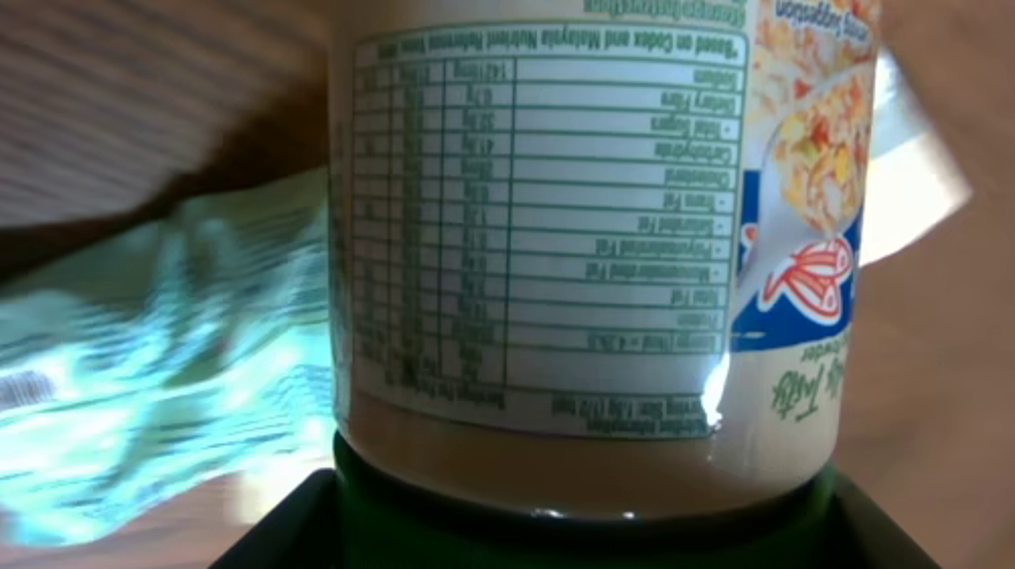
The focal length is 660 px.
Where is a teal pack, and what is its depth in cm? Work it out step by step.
Position in the image: (126, 379)
Edge pixels: (92, 247), (185, 489)
Apparent size = √((185 - 92)² + (489 - 247)²) = 259 px
Physical size ≈ 6.4 cm
Distance from the camera = focal length × physical size / apparent size = 660 × 6.4 / 259 = 16.3 cm
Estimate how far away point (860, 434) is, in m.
0.43
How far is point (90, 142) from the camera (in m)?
0.14
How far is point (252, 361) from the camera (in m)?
0.15
